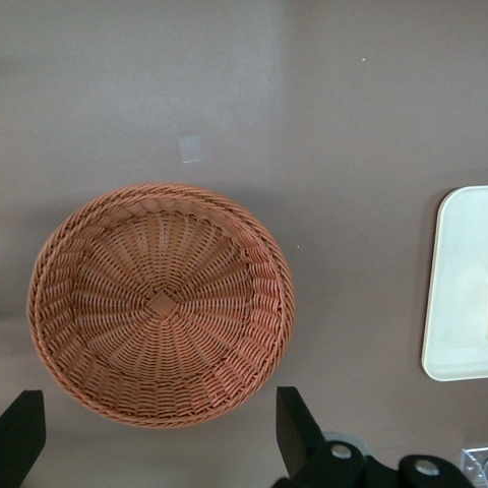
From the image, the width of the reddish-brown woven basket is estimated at 29.1cm.
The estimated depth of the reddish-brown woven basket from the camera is 47.6cm.
